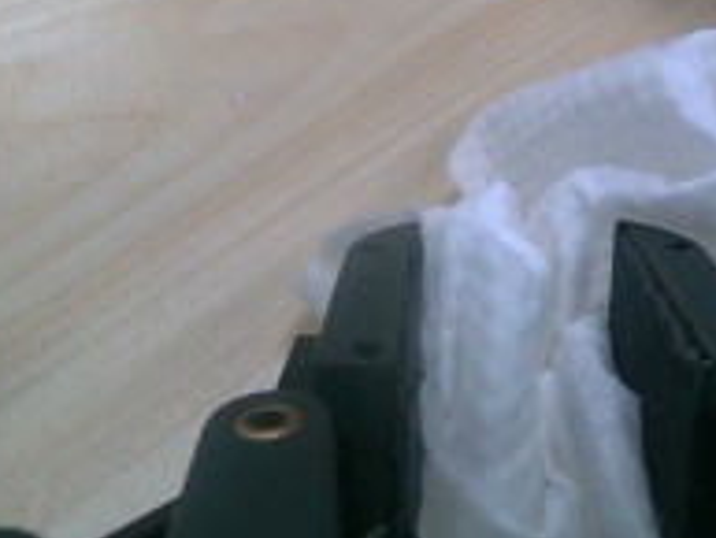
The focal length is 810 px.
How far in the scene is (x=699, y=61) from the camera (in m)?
0.09

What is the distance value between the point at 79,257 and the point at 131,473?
0.03 meters

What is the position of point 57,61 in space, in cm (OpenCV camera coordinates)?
(-5.1, -3.6, 14.4)

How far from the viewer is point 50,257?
0.12m

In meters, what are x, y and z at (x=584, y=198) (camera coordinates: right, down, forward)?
(0.028, -0.009, 0.096)

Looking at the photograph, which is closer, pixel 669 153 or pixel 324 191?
pixel 669 153

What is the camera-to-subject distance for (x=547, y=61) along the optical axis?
161 mm

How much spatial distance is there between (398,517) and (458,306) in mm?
27

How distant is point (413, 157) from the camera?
5.58 inches

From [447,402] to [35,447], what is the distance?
5.5cm

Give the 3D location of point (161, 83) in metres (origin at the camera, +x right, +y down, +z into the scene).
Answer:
(-0.034, -0.033, 0.144)

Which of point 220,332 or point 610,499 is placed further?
point 220,332

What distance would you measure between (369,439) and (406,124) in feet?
0.28

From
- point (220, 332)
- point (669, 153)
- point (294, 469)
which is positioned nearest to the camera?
point (294, 469)

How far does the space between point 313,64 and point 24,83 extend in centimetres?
4.9

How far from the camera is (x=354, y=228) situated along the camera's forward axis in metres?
0.12

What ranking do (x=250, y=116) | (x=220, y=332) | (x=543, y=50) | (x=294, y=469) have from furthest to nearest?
(x=543, y=50) > (x=250, y=116) > (x=220, y=332) > (x=294, y=469)

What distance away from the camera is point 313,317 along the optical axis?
0.12 metres

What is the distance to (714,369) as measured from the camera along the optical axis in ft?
0.22

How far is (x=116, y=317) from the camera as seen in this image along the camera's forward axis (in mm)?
119

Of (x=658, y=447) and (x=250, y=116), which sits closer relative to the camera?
(x=658, y=447)

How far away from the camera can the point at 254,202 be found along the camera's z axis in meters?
0.13
